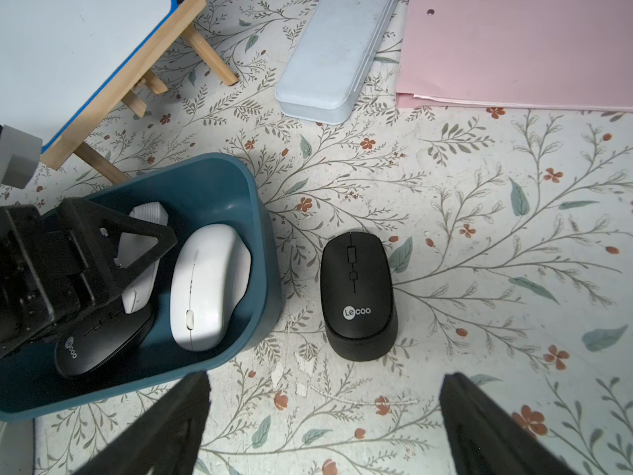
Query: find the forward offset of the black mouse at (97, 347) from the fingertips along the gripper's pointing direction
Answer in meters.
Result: 0.104 m
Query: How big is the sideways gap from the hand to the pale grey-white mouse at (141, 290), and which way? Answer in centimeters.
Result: left by 15.3 cm
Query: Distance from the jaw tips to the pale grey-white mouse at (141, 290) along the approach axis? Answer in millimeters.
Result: 112 mm
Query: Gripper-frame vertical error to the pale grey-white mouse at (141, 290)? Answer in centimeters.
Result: down by 4.8 cm
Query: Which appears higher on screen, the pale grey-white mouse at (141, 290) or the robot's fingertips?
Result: the pale grey-white mouse at (141, 290)
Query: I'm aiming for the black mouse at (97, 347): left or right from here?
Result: left
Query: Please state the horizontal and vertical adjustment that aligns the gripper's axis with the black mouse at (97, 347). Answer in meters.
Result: left by 0.203 m / down by 0.101 m
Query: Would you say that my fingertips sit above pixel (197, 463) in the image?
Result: yes
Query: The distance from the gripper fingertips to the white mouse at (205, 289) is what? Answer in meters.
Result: 0.172 m
